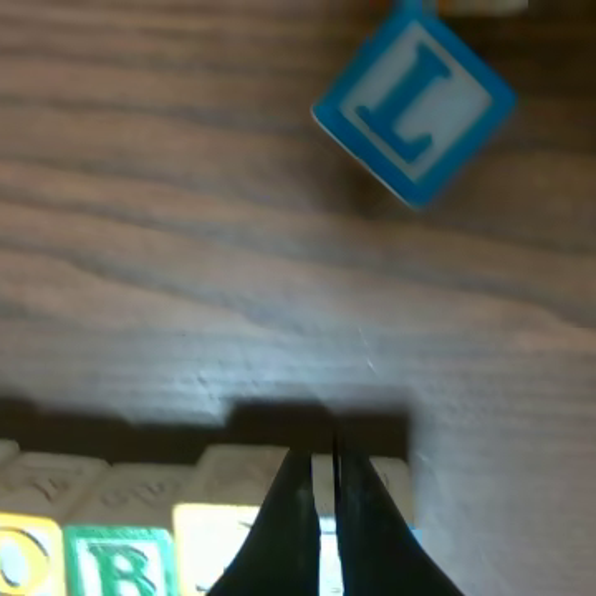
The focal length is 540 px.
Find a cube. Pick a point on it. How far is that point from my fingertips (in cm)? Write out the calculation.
Where the fingertips would meet: pixel (310, 492), depth ≈ 9.5 cm
Cube: pixel (120, 535), depth ≈ 13.7 cm
Forward = object depth - fingertip depth = 13.7 - 9.5 = 4.2 cm
Right of the fingertips ≈ -4.9 cm
Down from the fingertips ≈ 2.7 cm
Total distance = √(forward² + right² + down²) = √(4.2² + (-4.9)² + 2.7²) = 7.0 cm
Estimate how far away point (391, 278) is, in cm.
14.7
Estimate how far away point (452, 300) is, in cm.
14.7
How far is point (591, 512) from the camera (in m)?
0.16
